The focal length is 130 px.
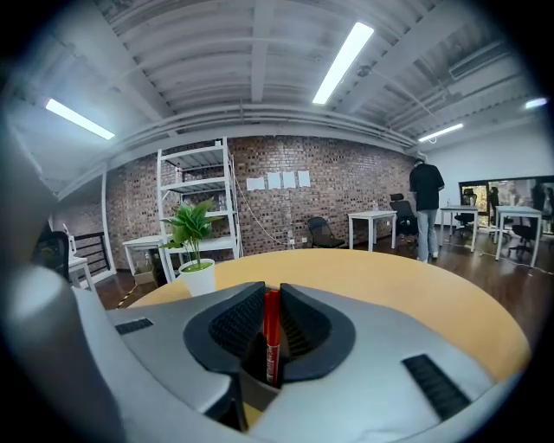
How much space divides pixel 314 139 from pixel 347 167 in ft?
2.719

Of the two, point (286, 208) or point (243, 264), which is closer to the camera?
point (243, 264)

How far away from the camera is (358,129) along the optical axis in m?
2.025

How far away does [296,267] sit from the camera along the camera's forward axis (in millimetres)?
482

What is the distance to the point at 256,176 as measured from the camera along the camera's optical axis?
6.711 feet

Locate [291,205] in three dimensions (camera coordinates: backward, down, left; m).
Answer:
(-2.120, -0.225, -0.261)

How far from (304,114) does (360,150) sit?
1.487m

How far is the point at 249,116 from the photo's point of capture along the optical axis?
1730 millimetres

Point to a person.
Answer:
(427, 208)

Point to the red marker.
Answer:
(271, 333)

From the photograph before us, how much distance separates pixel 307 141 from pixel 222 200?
1809 millimetres

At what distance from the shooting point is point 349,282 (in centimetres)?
32.4

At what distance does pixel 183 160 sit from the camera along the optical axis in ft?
4.916

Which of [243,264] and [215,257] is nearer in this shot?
[243,264]

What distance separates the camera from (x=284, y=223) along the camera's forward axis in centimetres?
212.1

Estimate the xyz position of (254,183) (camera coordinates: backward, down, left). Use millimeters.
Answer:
(-2052, -572, 344)

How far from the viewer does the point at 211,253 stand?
203.1 cm

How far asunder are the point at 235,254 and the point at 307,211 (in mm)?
1337
